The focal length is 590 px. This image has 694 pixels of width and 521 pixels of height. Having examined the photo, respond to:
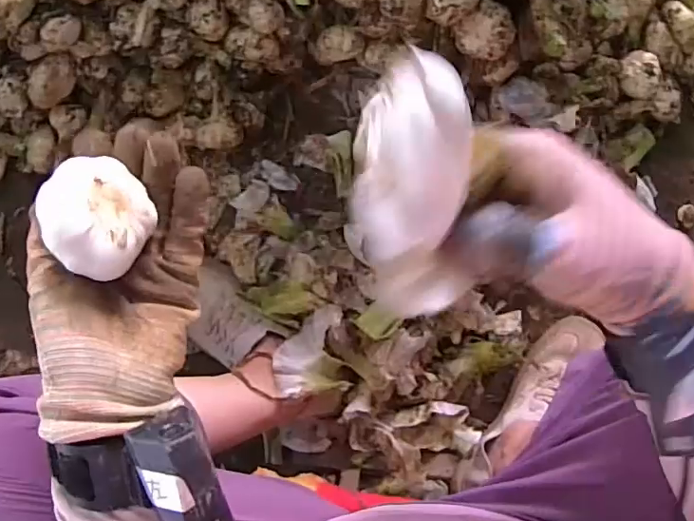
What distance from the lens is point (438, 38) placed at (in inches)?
21.36

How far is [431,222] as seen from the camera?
19.8cm

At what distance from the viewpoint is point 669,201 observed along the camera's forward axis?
1.947ft

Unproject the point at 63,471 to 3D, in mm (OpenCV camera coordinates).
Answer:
(-135, 103, 244)

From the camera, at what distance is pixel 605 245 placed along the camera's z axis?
21.3 cm

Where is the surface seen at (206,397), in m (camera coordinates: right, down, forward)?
(-0.128, 0.126, 0.516)

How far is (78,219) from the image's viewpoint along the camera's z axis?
243mm

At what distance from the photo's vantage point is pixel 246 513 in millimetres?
417

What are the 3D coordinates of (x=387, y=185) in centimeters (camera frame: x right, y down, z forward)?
(1.3, -2.5, 19.1)

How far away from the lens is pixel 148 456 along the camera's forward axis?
0.226 metres

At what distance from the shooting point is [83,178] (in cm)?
25.0

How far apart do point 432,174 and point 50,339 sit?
0.190m

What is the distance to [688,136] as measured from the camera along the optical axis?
57.7 centimetres
